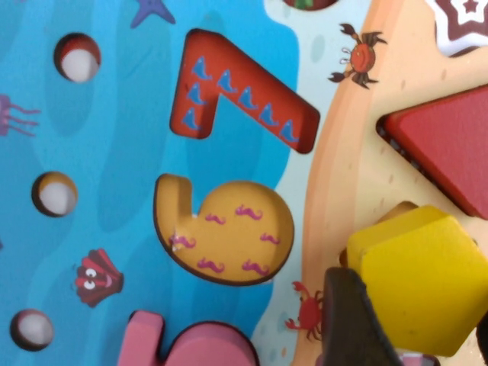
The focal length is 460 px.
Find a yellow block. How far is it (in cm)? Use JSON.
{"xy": [422, 270], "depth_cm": 11.2}
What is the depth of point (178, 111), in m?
0.134
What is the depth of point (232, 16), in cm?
12.7
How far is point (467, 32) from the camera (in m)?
0.132
